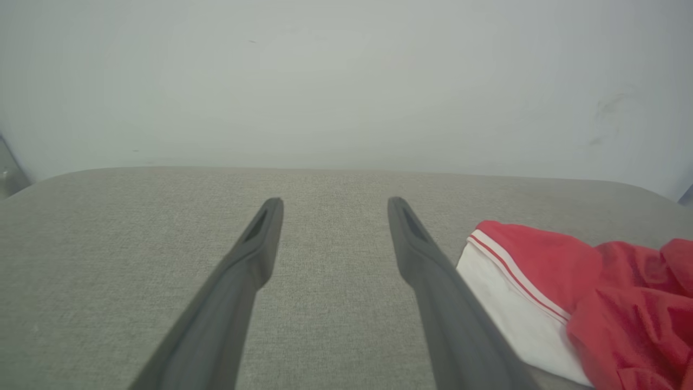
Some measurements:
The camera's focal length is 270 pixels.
Query: How much farther off is pixel (290, 183) than pixel (98, 351), in cm?
Result: 20.6 centimetres
Query: From this vantage point, how far off is pixel (267, 60), in cm?
Result: 50.0 centimetres
Query: For this image, determine the depth of pixel (629, 228). [cm]
Result: 33.9 centimetres
Query: Quick one: depth of pixel (252, 287), in cm?
Result: 7.5 centimetres
